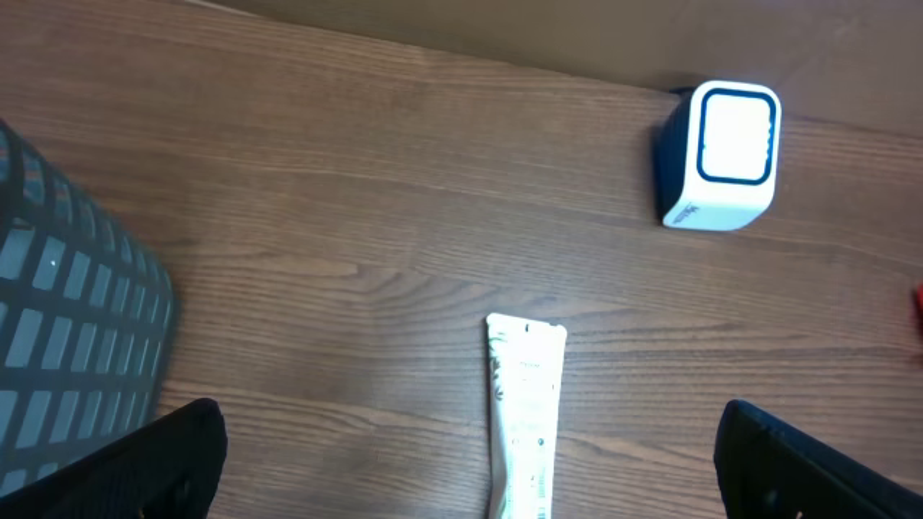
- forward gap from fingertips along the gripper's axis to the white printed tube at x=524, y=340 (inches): 10.9
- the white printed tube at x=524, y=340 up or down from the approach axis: down
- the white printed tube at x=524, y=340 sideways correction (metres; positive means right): 0.054
